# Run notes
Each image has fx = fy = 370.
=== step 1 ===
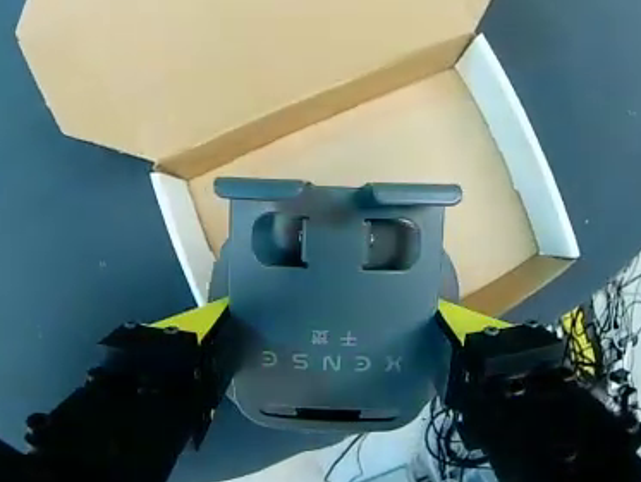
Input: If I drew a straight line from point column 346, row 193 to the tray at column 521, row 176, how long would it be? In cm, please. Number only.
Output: 15.1
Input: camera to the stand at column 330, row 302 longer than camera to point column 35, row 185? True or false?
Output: False
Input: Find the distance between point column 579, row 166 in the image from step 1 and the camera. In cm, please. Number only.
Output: 20.2
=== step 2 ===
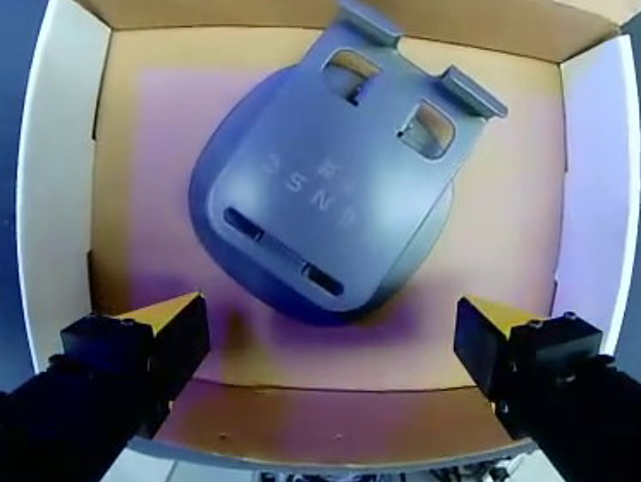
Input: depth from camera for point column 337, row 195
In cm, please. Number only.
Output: 10.1
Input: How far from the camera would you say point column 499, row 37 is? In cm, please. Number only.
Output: 9.8
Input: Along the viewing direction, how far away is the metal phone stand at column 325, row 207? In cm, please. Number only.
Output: 10.1
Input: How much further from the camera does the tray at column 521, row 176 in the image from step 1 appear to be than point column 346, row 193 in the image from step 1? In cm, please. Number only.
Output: 9.9
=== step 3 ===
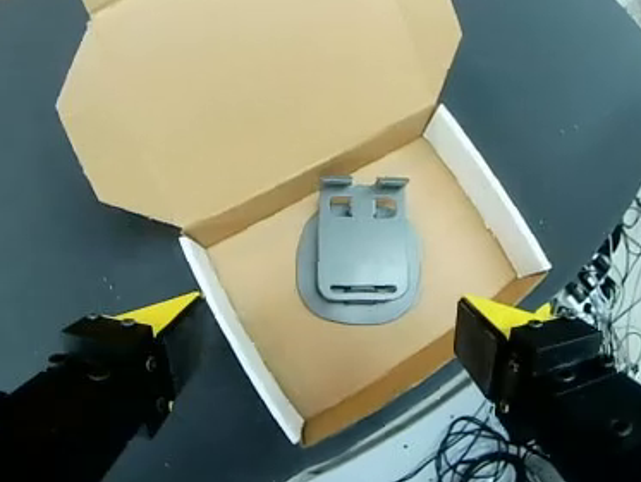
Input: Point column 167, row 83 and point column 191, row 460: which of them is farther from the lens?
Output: point column 191, row 460
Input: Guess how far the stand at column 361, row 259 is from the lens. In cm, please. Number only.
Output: 22.6
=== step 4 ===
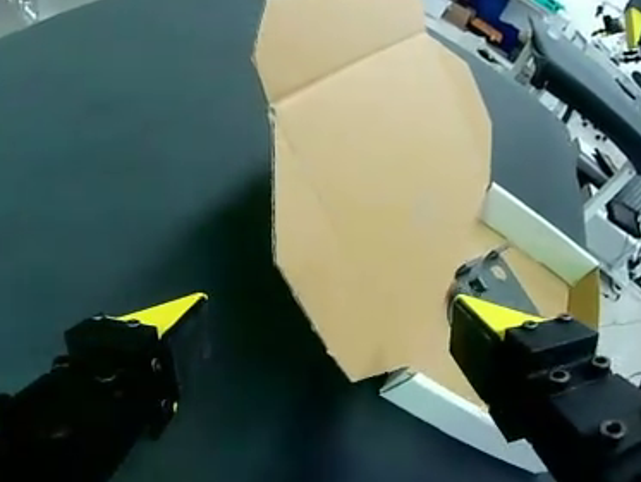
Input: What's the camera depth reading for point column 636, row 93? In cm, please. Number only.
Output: 250.0
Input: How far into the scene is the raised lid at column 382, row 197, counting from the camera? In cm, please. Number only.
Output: 16.6
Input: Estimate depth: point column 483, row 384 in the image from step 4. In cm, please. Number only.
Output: 8.4
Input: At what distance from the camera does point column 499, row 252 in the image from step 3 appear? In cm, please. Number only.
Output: 24.6
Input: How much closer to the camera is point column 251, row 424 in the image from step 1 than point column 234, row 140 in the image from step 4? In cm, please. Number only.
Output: 5.3
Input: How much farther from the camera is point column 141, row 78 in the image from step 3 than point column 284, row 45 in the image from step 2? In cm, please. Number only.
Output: 6.9
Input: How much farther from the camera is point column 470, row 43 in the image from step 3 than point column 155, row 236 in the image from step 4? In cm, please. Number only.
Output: 7.6
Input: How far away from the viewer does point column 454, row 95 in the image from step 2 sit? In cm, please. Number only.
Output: 9.3
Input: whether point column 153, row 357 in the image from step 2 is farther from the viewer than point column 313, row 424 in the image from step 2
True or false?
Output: False
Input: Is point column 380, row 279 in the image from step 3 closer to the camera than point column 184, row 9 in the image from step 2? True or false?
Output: False
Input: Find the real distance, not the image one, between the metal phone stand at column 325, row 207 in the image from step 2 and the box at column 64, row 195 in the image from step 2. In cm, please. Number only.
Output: 9.6
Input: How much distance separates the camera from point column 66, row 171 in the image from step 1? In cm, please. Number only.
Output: 21.4
